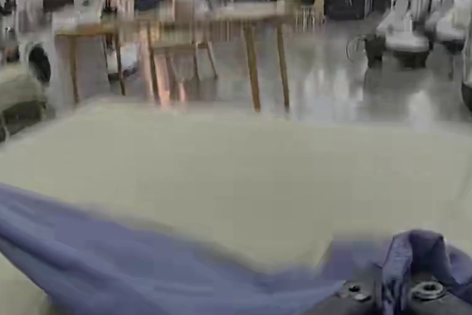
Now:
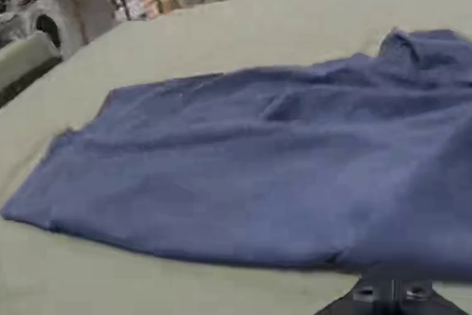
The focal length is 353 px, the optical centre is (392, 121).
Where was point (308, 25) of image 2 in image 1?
[275, 186]
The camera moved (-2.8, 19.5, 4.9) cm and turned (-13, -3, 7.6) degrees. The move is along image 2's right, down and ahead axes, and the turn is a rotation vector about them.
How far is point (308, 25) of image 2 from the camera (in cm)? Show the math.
Match in image 1: (275, 186)
Lens distortion: too large to triangulate
Depth ≈ 68.2 cm
